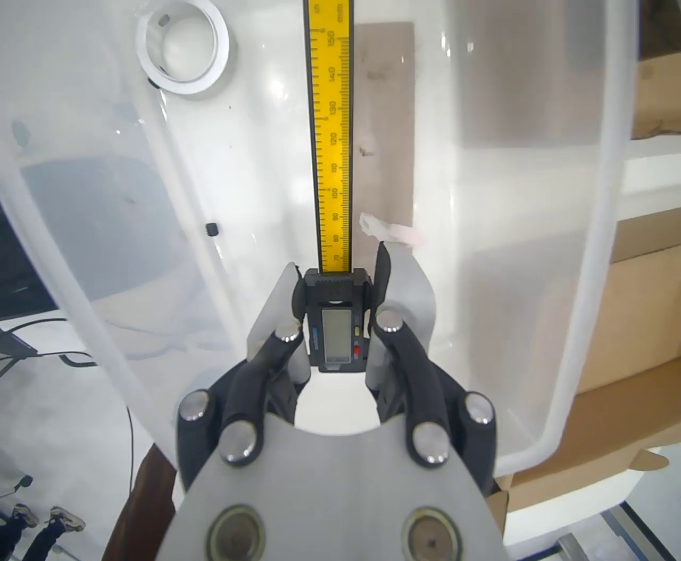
Q1. Estimate how far from the lens point column 507, row 52 is.
(a) 10.6 cm (b) 21.4 cm
A1. a

Q2. What's the distance from my viewpoint to the digital caliper at column 334, row 160?
(a) 9.5 cm (b) 1.1 cm (c) 2.3 cm (d) 4.7 cm
A2. a

Q3. point column 555, row 302 vs point column 265, row 296, which is further away
(a) point column 265, row 296 (b) point column 555, row 302
A3. a

Q4. Compare the depth of point column 548, row 54 and point column 509, row 231; which is closer to the camera?
(a) point column 548, row 54 (b) point column 509, row 231
A4. a

Q5. the camera and point column 136, row 353 less than 5 cm apart?
(a) No (b) Yes
A5. a

